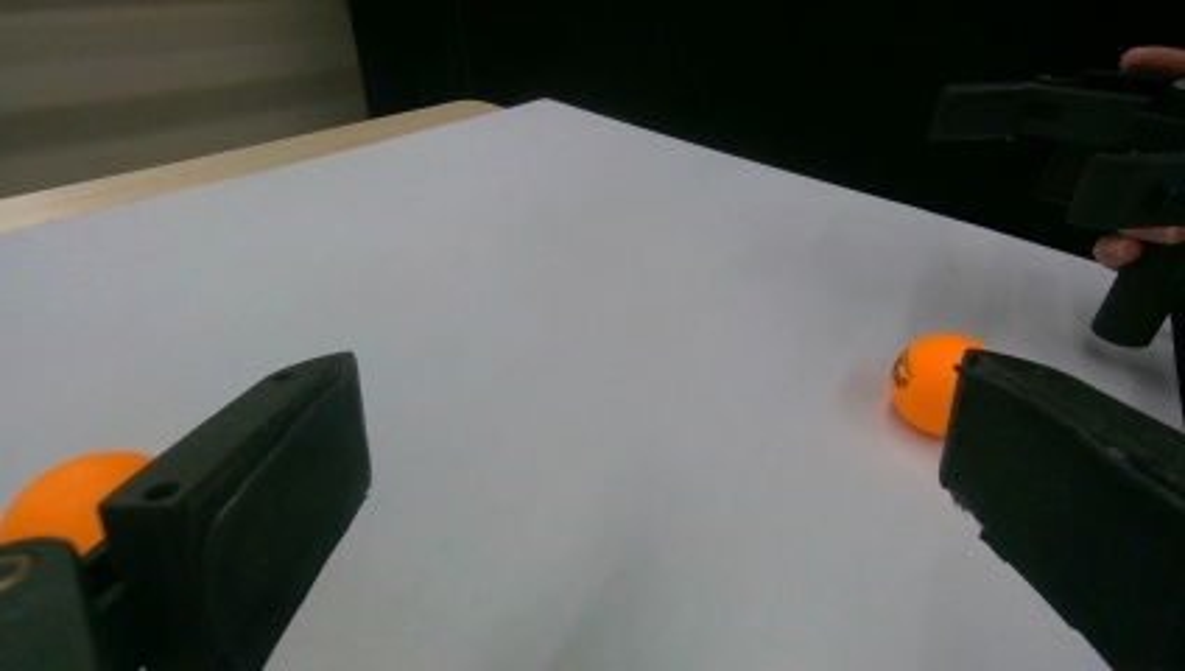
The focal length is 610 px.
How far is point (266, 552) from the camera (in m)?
0.064
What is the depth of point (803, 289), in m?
0.330
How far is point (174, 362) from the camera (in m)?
0.239
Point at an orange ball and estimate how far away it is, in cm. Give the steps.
Pixel: (923, 384)
Edges: (909, 422), (948, 333)
Apparent size = √((948 − 909)² + (422 − 333)²) = 97 px
True size ≈ 3.9 cm
Distance from the camera = focal length × true size ÷ apparent size = 610 × 3.9 ÷ 97 = 24.5 cm
